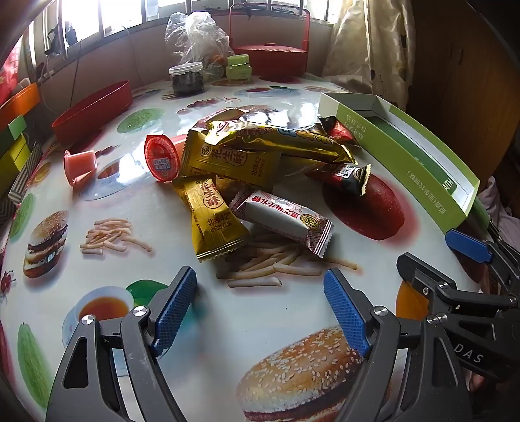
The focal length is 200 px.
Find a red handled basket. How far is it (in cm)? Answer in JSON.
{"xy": [269, 48], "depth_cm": 36.9}
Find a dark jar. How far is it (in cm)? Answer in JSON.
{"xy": [187, 79], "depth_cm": 30.7}
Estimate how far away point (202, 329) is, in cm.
10.1
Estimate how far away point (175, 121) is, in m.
0.245
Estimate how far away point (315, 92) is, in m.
0.334
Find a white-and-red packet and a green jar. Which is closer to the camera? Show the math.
White-and-red packet: at (286, 221), depth ≈ 12.5 cm
Green jar: at (239, 66), depth ≈ 33.9 cm
Depths: 12.5 < 33.9
Closer: white-and-red packet
